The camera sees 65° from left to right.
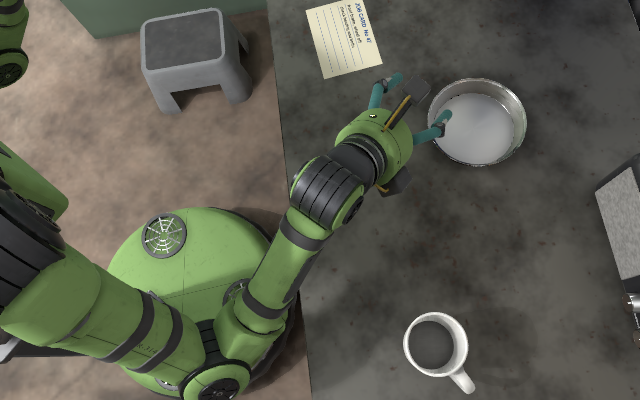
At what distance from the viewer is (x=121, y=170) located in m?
1.825

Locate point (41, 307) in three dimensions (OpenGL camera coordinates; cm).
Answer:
(-23.4, -9.0, -42.4)

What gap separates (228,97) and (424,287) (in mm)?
1264

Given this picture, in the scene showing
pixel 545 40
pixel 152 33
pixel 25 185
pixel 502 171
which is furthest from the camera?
pixel 152 33

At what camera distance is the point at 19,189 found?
1.704ft

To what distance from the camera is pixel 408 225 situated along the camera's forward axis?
792 millimetres

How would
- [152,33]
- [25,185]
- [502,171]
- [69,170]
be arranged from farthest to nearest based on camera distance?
[69,170] → [152,33] → [502,171] → [25,185]

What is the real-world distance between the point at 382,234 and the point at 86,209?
1367mm

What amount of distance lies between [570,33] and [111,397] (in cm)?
159.7

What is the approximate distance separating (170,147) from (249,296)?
4.479 ft

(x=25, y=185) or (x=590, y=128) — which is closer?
(x=25, y=185)

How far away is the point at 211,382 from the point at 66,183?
1.495 m

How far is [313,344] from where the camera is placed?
0.756m

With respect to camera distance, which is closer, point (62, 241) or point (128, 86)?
point (62, 241)

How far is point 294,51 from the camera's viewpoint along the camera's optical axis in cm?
90.4

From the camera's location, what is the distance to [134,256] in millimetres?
1473

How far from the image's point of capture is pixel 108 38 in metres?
1.998

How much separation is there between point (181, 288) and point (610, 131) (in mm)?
1118

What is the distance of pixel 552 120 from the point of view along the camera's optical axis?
816mm

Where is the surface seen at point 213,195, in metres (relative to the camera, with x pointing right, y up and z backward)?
(-0.371, 0.016, -1.758)

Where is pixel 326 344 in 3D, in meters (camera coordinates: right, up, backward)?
(0.010, -0.216, -0.754)

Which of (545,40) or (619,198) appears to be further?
(545,40)

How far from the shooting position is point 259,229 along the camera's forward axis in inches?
61.48
